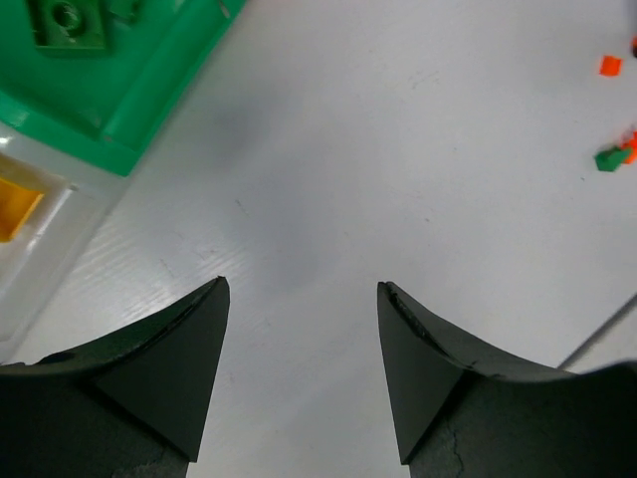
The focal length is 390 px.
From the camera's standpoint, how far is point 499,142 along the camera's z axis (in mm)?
346

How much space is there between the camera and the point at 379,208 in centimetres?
31.5

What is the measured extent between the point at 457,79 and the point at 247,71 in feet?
0.564

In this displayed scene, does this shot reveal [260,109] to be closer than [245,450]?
Yes

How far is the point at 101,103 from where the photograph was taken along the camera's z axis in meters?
0.221

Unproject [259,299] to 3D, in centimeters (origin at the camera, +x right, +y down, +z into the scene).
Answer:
(-4.4, 4.3, 29.3)

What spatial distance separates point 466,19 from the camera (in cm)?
30.3

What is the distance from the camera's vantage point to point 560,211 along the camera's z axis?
0.401 metres

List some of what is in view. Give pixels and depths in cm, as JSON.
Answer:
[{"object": "green bin", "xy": [149, 95], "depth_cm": 19.4}, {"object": "green lego", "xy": [68, 20], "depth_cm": 19.3}, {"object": "white bin", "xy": [46, 248], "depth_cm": 19.5}]

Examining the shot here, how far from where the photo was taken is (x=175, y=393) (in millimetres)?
97

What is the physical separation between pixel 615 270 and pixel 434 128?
33.0cm

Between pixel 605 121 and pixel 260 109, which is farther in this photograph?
pixel 605 121

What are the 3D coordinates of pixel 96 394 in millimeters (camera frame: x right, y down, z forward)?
(-36, 25, 63)

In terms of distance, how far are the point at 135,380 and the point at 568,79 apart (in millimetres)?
431

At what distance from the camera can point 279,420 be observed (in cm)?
32.8

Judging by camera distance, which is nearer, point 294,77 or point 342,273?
point 294,77

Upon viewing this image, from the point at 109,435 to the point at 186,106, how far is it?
0.708 feet

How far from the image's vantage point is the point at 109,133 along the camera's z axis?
189mm
